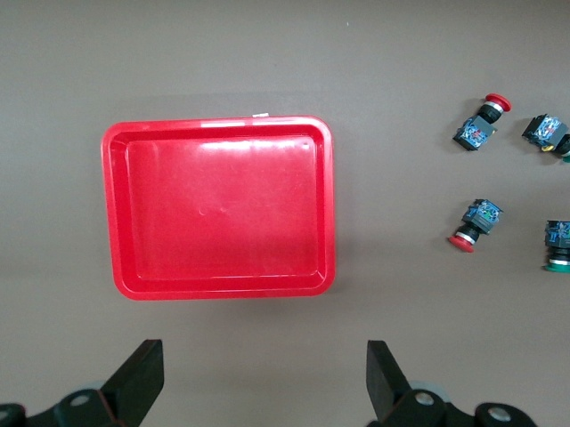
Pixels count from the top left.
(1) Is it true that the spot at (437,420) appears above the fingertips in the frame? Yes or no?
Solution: No.
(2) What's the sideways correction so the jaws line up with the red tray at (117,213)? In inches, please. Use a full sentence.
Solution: The horizontal offset in the image from the tool tip to the red tray at (117,213) is 9.4 inches to the left.
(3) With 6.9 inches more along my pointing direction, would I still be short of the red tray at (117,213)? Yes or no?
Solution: Yes.
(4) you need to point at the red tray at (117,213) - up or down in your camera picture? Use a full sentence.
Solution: Pointing the TCP at the red tray at (117,213) means moving it in the image up.
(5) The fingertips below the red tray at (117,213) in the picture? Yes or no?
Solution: Yes.
